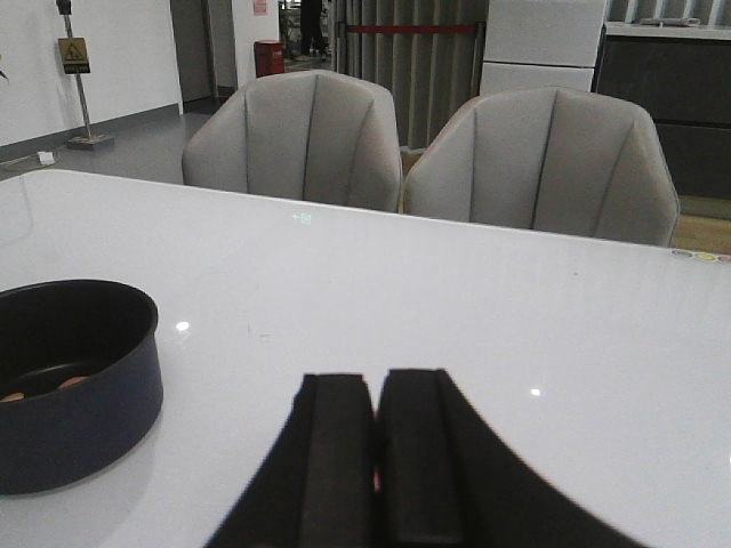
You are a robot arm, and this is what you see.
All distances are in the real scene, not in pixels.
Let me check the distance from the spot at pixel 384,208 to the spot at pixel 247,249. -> roughly 0.399 metres
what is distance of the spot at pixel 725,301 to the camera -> roughly 0.654 metres
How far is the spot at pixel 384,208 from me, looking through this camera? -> roughly 1.103 metres
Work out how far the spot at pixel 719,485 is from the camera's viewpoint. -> roughly 0.408 metres
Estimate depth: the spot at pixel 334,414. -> roughly 0.097 metres
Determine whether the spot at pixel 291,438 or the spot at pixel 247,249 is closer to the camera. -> the spot at pixel 291,438
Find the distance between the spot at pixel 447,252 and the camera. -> roughly 0.770 metres
